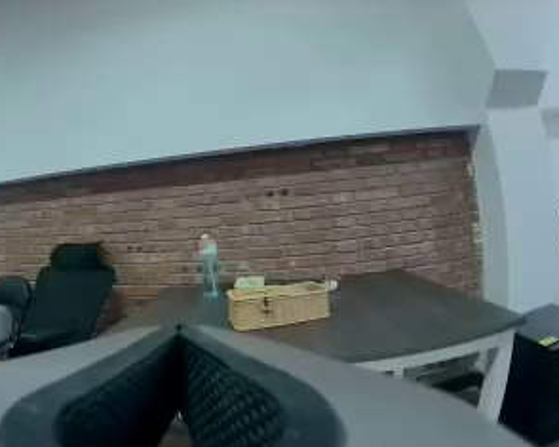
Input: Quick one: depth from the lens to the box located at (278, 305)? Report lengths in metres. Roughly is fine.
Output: ~0.9 metres
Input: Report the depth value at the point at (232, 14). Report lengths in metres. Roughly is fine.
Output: ~1.3 metres
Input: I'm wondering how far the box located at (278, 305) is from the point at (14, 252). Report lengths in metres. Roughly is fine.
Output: ~1.8 metres
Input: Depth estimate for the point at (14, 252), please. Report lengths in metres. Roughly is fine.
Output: ~1.4 metres
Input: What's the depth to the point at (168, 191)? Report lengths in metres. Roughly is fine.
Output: ~1.4 metres
